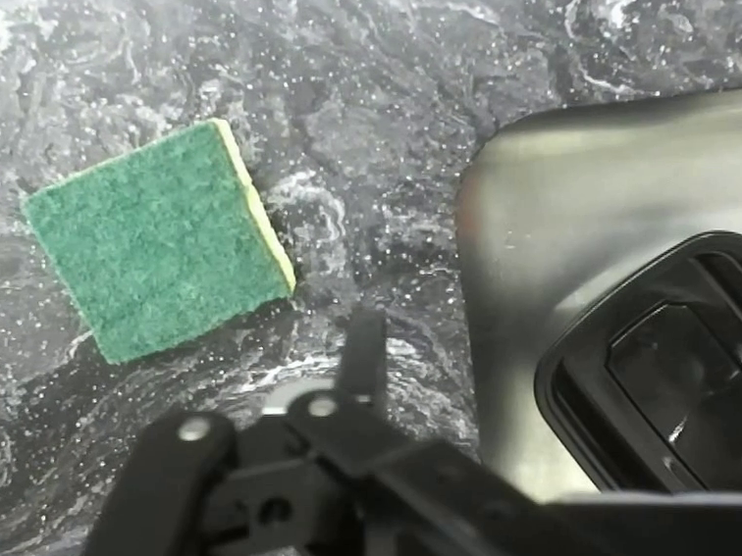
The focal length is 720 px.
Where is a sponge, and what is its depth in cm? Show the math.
Position in the image: (159, 242)
Edges: (66, 287), (260, 199)
Size in the image = √((260 − 66)² + (287 − 199)²) = 213 px
Actual size ≈ 7.8 cm
Depth = focal length × actual size ÷ size in the image = 720 × 7.8 ÷ 213 = 26.4 cm
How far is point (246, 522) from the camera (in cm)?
11.2
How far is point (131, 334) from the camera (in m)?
0.27
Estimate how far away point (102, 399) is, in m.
0.29
